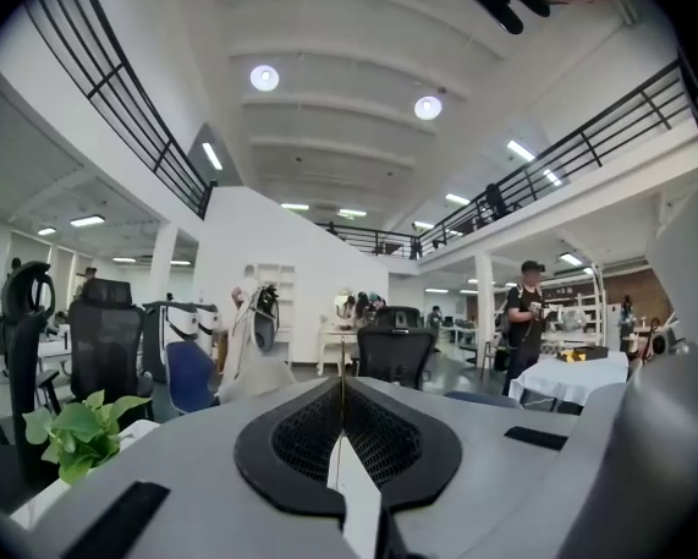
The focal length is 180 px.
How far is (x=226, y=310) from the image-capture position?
2.750m

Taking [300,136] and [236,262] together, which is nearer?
[236,262]

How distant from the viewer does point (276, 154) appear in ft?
16.032

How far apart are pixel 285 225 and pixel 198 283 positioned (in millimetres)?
1938

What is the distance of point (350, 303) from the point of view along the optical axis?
337.9cm

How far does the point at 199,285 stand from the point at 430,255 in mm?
5482

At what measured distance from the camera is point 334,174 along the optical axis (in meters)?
5.791

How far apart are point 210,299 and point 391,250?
4855 millimetres

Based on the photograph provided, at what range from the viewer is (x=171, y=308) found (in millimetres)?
1681

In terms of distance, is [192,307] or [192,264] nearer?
[192,307]

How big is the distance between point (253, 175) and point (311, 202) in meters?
2.504

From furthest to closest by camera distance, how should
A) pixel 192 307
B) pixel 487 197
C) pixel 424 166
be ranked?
pixel 424 166
pixel 487 197
pixel 192 307

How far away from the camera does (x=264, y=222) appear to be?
10.682 feet

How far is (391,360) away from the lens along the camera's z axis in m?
1.165

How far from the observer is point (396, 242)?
5688 millimetres

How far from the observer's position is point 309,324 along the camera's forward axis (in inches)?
123.52

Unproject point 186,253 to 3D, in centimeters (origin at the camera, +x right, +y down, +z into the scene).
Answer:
(-416.8, -71.1, 377.2)

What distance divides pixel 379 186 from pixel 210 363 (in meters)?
6.923

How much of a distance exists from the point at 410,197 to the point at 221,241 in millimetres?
6200

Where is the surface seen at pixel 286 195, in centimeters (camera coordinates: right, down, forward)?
(-237.0, -329.3, 659.8)

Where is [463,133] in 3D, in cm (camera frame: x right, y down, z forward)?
(306.5, -383.9, 378.1)

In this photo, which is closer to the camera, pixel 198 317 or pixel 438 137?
pixel 198 317

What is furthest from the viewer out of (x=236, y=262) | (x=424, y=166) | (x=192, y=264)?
(x=424, y=166)
